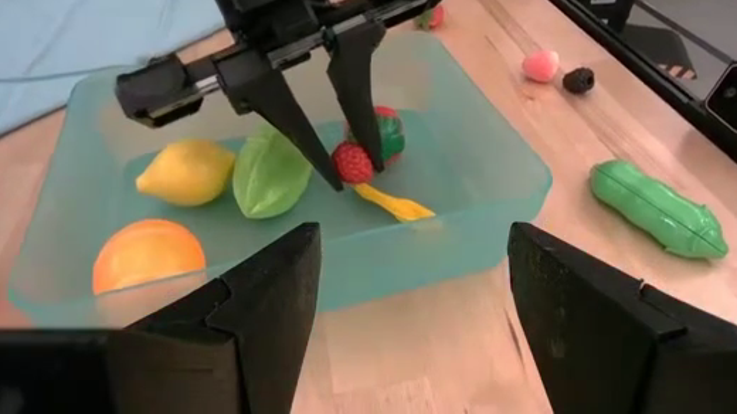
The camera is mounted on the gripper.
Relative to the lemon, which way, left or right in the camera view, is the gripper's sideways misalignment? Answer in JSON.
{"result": "right"}
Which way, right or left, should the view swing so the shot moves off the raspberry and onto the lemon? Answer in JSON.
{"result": "left"}
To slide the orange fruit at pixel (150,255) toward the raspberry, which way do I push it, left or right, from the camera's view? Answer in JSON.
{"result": "right"}
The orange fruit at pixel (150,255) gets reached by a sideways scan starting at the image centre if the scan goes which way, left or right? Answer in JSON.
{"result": "left"}
